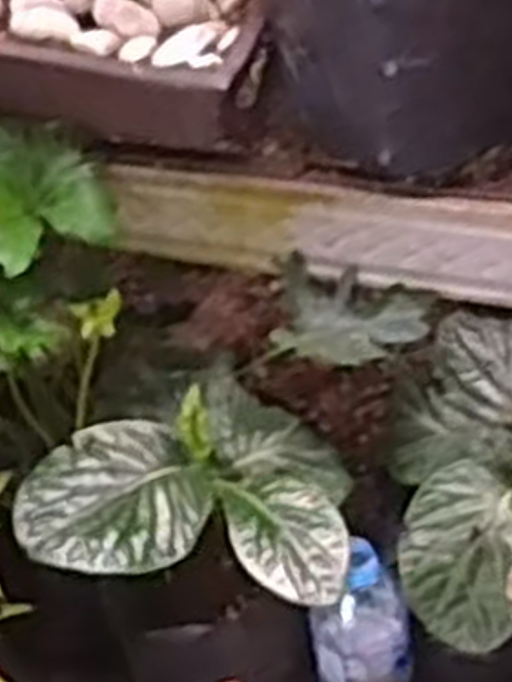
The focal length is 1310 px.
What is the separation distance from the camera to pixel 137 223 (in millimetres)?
899

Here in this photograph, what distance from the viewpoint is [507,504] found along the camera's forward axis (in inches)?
33.39

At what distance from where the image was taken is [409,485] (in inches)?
34.81

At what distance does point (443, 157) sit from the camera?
2.731 feet

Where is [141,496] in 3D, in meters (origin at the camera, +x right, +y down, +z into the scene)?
(-0.074, 0.100, 0.839)

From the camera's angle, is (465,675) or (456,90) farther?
(465,675)

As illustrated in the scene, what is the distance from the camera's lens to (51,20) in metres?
0.845

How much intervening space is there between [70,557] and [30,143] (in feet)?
0.910

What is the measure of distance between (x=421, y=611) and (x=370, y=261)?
0.232m

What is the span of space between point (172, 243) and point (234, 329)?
36.1 cm

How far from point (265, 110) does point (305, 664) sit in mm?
374

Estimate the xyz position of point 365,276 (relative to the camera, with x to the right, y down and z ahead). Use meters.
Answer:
(0.074, -0.044, 0.887)

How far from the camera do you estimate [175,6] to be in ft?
2.796

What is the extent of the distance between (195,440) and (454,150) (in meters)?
0.255

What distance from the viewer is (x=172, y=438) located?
2.872 ft

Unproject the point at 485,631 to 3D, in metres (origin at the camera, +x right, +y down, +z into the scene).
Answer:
(0.146, 0.185, 0.837)

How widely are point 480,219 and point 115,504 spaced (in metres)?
0.296

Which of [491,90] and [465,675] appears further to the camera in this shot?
[465,675]

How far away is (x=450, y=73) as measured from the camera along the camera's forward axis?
785 millimetres

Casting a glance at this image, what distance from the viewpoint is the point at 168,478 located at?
0.855 metres
